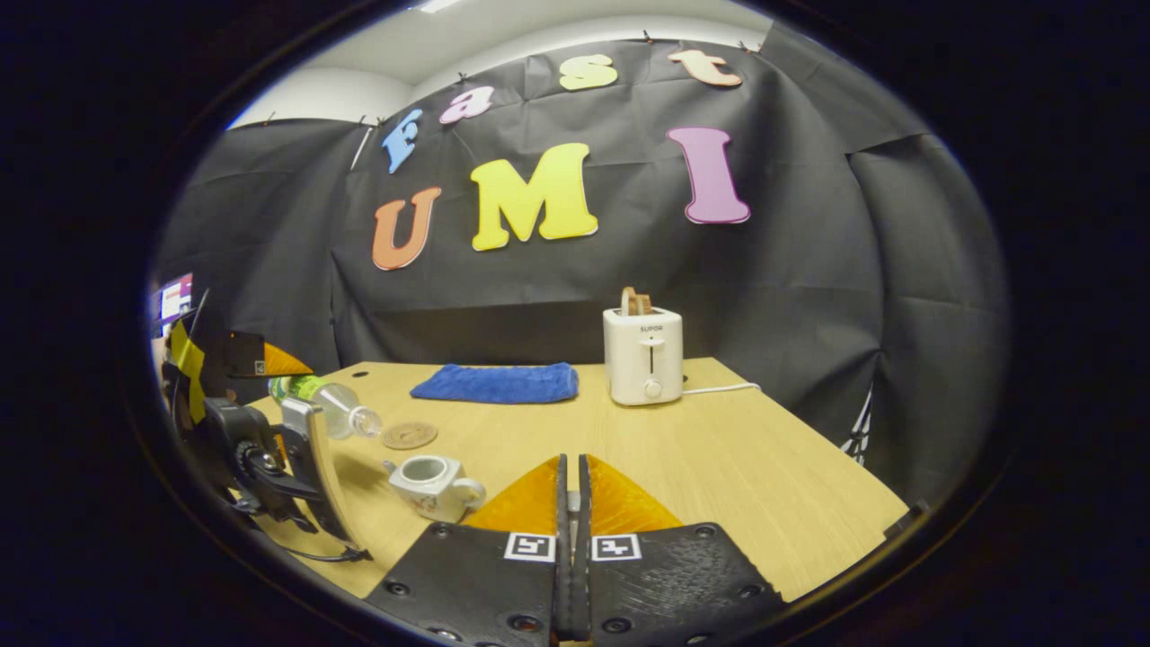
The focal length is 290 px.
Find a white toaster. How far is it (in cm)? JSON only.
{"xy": [641, 335], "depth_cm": 43.2}
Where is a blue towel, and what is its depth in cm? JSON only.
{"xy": [505, 385], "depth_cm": 55.1}
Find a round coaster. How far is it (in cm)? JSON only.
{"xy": [409, 434], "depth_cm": 35.1}
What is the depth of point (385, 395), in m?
0.51
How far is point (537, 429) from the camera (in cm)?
39.5
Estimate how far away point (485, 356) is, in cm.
75.5
